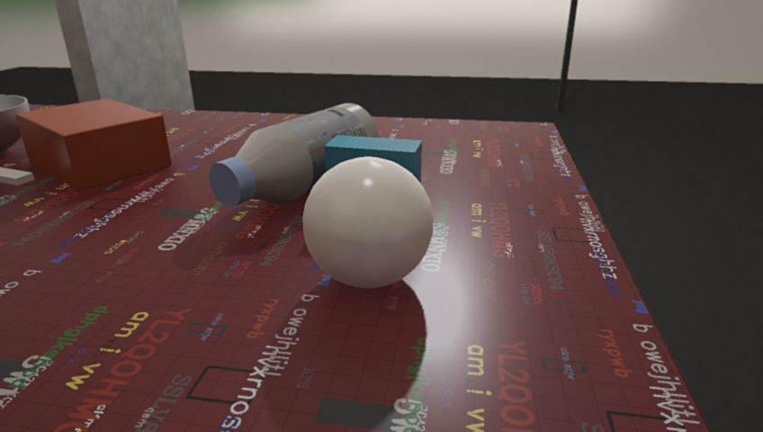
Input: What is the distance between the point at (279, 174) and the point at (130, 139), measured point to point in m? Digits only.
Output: 0.16
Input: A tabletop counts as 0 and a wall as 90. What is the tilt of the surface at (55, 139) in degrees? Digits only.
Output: 90
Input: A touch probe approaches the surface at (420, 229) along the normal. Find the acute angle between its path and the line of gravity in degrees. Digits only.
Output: 78
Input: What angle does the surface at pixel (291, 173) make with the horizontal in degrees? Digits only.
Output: 86
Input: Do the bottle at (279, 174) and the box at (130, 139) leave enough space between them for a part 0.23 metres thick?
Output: No.
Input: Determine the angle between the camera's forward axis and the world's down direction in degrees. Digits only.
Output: 65
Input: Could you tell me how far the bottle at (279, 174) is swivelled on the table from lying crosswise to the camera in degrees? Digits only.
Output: 55
